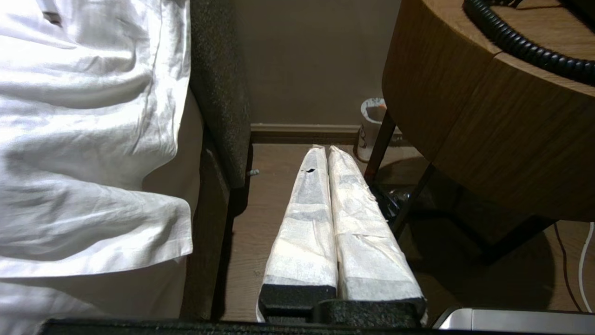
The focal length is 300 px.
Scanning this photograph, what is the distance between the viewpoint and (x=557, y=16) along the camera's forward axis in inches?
11.84

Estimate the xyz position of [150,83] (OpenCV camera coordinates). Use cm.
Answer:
(-14.7, -8.6, 29.4)

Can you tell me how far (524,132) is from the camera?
27.0 cm

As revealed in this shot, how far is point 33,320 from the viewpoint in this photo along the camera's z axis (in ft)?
0.628

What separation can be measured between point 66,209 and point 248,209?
2.081ft

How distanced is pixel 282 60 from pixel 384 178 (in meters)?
0.460

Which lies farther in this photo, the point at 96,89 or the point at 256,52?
the point at 256,52

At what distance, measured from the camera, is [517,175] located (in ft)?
1.000

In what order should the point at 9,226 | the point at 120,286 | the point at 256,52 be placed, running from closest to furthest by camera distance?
the point at 9,226
the point at 120,286
the point at 256,52

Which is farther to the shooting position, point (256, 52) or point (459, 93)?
point (256, 52)

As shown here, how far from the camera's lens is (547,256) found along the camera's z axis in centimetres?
76.0

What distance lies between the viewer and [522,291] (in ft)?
2.345

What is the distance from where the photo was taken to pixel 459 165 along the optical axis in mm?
344

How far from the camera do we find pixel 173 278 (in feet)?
1.178

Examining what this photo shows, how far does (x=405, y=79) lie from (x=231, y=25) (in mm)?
371

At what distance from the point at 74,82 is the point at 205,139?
305 millimetres

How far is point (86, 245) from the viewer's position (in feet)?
0.685

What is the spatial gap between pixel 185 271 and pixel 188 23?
0.984 ft

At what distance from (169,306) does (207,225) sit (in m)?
0.183

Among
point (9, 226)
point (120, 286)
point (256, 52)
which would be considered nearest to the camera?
point (9, 226)

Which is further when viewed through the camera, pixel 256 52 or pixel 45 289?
pixel 256 52

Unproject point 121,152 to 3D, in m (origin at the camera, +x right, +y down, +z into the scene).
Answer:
(-0.141, -0.014, 0.236)

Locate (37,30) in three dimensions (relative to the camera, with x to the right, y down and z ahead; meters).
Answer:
(-0.196, -0.105, 0.222)
